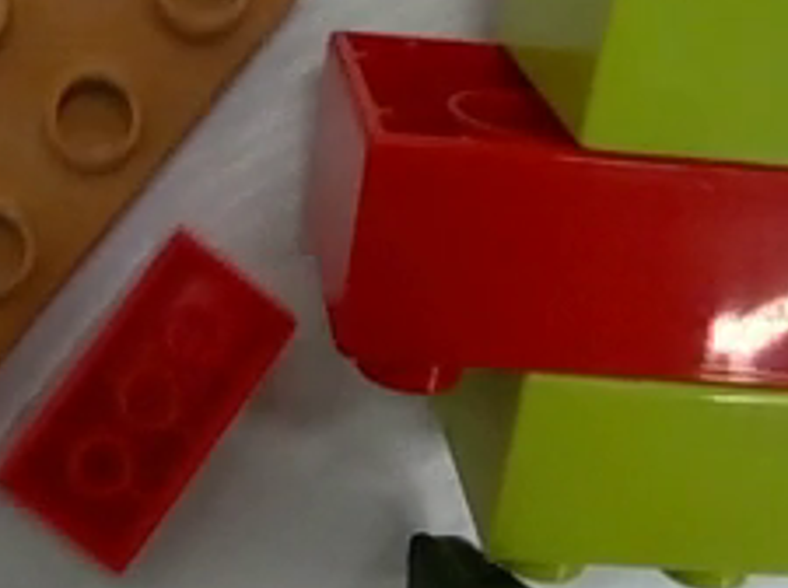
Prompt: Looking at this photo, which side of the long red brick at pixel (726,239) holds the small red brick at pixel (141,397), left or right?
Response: left

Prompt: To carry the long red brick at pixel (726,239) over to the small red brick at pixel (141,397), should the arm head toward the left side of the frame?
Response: yes

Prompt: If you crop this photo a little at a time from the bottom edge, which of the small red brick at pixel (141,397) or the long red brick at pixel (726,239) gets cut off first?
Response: the small red brick

